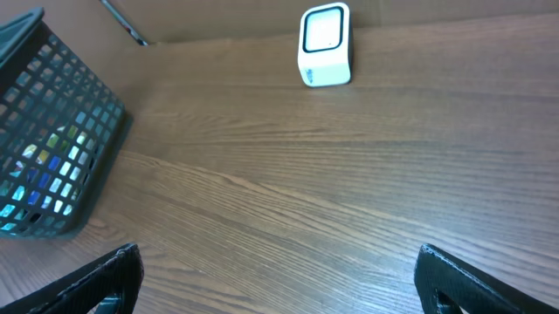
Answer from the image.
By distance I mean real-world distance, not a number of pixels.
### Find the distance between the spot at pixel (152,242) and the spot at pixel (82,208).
~217 millimeters.

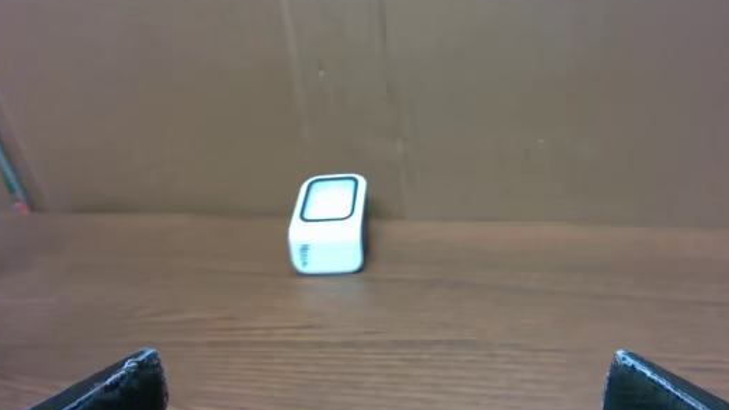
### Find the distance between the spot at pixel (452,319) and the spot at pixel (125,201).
~696 millimeters.

